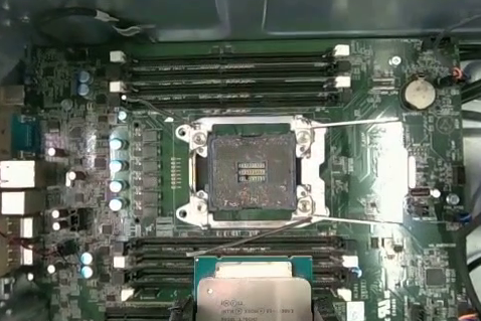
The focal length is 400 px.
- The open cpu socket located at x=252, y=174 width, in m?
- 0.087 metres or so.
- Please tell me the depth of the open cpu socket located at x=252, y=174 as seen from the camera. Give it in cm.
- 27.0 centimetres.
